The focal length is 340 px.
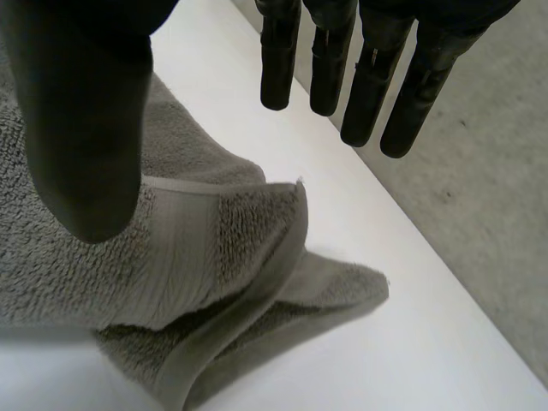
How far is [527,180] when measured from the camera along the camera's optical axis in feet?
1.600

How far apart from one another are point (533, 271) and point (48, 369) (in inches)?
23.35

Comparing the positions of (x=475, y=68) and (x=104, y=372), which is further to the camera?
(x=475, y=68)

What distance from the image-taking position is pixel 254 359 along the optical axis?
240mm

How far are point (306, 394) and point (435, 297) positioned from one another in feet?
1.020

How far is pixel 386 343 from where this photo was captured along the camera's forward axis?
34.3 cm

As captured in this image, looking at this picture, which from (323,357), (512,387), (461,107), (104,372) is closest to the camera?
(104,372)

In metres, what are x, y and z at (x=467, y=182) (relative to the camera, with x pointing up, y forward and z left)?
(0.032, 0.540, -0.317)

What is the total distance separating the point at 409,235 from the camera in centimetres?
55.5

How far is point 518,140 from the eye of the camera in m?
0.492

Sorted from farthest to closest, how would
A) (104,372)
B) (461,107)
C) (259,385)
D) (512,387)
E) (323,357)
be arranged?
1. (461,107)
2. (512,387)
3. (323,357)
4. (259,385)
5. (104,372)

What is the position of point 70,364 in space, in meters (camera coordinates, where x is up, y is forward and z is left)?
(-0.082, 0.169, 0.101)

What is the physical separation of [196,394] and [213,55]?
0.519m

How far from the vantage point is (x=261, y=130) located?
1.687ft

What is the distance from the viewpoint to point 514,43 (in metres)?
0.488

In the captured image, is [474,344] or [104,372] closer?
[104,372]

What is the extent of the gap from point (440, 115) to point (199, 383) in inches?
21.48

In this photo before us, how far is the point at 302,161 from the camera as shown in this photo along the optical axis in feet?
1.708

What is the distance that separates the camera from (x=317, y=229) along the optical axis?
449 mm

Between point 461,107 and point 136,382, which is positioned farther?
point 461,107

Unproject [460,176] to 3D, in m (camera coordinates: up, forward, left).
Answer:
(0.042, 0.546, -0.308)

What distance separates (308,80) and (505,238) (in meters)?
0.468

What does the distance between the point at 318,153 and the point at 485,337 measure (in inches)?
14.55
